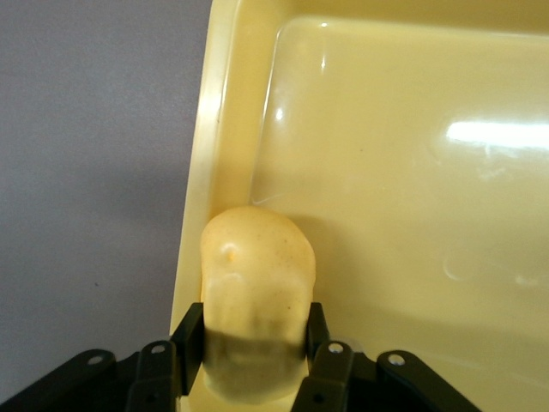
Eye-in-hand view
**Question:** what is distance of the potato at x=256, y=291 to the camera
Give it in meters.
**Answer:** 0.131 meters

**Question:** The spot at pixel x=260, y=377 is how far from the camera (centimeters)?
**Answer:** 13.5 centimeters

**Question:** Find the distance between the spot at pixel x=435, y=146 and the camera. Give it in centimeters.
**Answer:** 16.8 centimeters

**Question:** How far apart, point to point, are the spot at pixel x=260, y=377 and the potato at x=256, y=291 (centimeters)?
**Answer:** 3.7 centimeters

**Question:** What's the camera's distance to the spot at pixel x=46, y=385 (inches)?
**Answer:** 3.7 inches

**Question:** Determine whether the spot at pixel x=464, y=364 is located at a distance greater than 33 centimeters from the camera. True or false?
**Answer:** false

